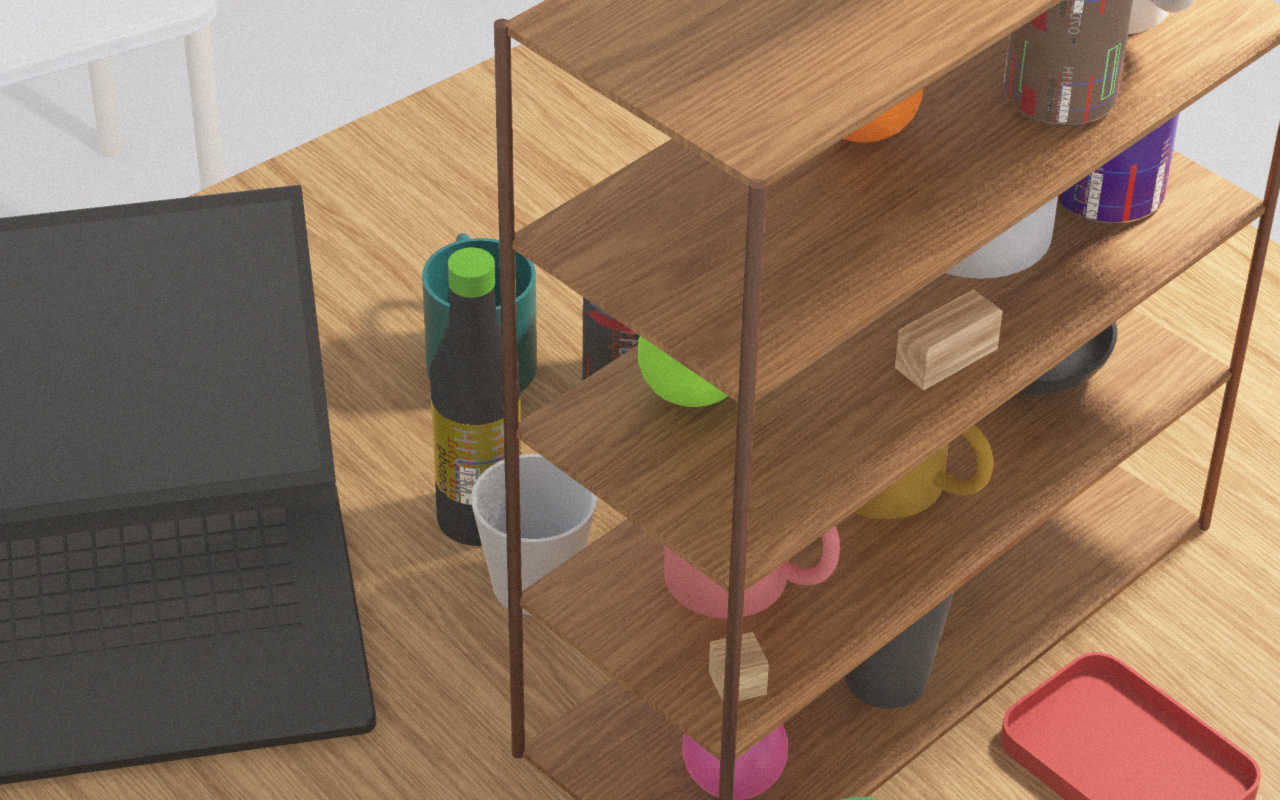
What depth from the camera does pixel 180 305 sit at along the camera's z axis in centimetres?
202.0

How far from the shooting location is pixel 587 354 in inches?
82.74

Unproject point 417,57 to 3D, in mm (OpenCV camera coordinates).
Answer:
(-283, -436, 3734)

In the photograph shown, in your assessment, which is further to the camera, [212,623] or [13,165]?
[13,165]

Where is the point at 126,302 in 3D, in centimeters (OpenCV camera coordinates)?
(-35.3, -6.7, 201.3)

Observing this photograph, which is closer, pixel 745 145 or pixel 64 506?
pixel 745 145

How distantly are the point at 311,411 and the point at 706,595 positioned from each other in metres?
0.401

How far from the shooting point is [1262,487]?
6.826ft

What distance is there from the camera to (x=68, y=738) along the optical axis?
1.880m

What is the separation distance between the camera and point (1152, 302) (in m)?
2.226

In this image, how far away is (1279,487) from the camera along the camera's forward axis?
6.827 ft

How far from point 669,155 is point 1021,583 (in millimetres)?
500

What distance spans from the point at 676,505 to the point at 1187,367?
0.466 metres

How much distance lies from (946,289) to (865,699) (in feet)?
0.968

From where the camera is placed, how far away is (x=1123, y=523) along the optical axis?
2045 millimetres

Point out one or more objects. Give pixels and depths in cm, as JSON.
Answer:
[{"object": "tray", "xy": [1121, 739], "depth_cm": 190.3}, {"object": "laptop", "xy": [168, 490], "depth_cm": 203.7}]

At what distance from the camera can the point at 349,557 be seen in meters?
2.018

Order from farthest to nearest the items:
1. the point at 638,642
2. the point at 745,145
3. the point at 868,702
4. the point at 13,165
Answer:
the point at 13,165
the point at 868,702
the point at 638,642
the point at 745,145
